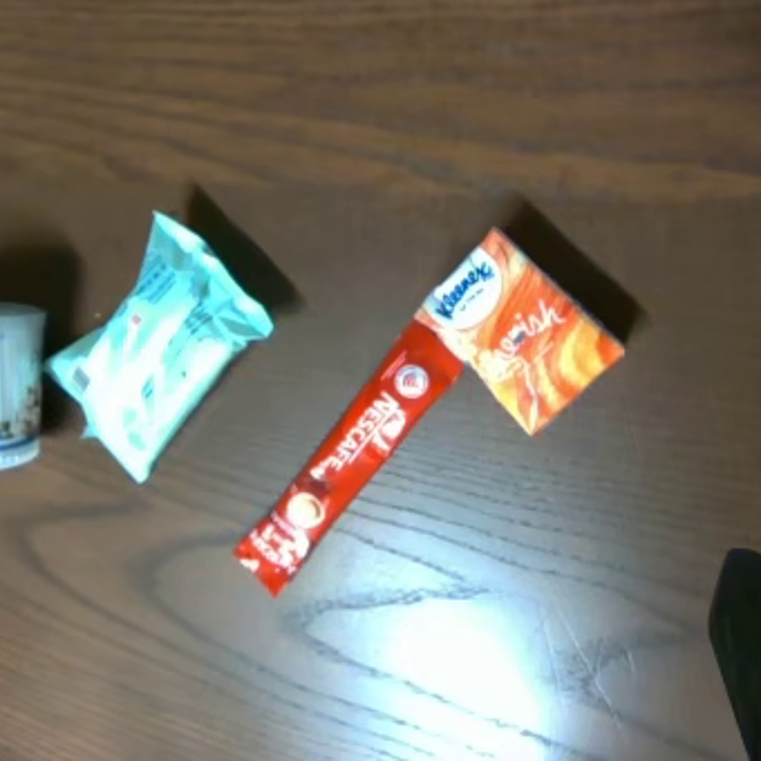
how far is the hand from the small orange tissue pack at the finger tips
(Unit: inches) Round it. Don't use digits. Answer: Nine inches
